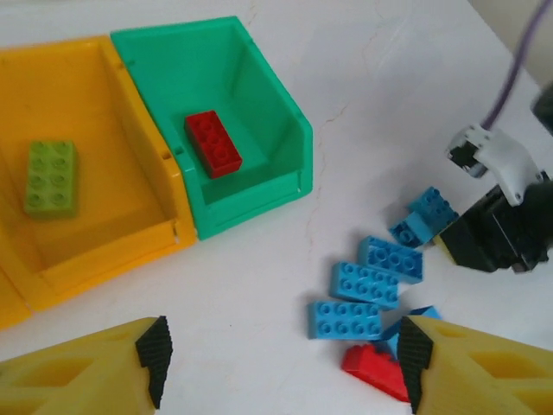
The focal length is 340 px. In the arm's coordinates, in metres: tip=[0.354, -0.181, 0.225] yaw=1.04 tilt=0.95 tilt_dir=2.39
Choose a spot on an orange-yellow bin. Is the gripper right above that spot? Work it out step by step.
Orange-yellow bin: at (130, 250)
Where the gripper would land: (207, 363)
Offset right in the picture ≈ -0.067 m
Offset up in the picture ≈ 0.074 m
Picture right, in the arm's axes = (cos(yaw), sin(yaw)) = (cos(1.04), sin(1.04)) = (0.506, 0.862)
Picture up, in the arm's axes = (-sin(yaw), cos(yaw)) = (-0.862, 0.506)
Move = offset right × picture right + offset up × picture up = -0.067 × (0.506, 0.862) + 0.074 × (-0.862, 0.506) = (-0.098, -0.020) m
Target = tip + move = (0.354, -0.181) + (-0.098, -0.020) = (0.256, -0.201) m
Distance to move = √((-0.098)² + (-0.020)²) = 0.100 m
Lined up (within 0.02 m)? 0.100 ≥ 0.02, so no
